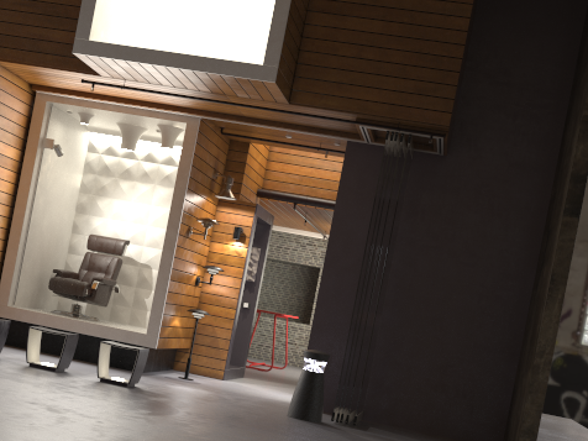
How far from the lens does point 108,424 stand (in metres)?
7.50

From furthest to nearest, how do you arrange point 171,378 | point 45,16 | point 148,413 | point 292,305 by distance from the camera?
point 292,305
point 171,378
point 45,16
point 148,413

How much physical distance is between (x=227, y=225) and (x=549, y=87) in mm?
4333

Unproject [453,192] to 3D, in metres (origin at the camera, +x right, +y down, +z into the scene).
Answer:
(1.74, -0.30, 12.21)

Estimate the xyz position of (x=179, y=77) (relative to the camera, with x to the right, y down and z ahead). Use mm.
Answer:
(-1117, -1390, 10744)

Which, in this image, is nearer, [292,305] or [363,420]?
[363,420]

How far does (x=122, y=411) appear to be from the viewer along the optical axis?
8398mm

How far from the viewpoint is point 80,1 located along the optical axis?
1154cm

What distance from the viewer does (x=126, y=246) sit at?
13810 millimetres

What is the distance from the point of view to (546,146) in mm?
12131

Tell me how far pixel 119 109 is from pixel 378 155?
119 inches

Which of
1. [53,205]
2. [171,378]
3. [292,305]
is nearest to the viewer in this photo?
[171,378]

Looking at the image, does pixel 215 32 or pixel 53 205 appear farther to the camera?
pixel 53 205

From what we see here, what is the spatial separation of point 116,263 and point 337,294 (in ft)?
10.1

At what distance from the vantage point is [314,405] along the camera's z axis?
35.0 feet

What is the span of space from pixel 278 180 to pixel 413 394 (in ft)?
14.9

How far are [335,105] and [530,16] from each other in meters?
2.70

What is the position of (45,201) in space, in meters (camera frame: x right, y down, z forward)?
(-3.04, -0.23, 13.26)

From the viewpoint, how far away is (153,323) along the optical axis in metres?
12.3

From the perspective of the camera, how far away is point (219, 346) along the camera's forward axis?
45.8 feet

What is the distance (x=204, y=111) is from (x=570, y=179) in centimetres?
424

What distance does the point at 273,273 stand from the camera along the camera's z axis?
22.8 metres

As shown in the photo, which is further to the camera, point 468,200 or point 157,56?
point 468,200
